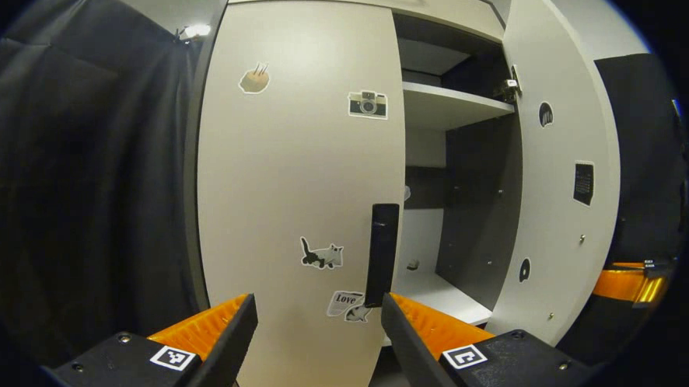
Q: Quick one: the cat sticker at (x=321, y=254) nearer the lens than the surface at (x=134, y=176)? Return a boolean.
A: true
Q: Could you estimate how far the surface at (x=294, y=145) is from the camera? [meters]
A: 0.267 m
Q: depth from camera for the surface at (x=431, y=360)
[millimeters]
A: 71 mm
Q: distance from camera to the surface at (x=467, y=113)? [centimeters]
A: 42.1 cm
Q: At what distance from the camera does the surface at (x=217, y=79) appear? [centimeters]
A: 24.0 cm
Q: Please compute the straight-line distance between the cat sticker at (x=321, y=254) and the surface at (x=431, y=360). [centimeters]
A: 22.2 cm
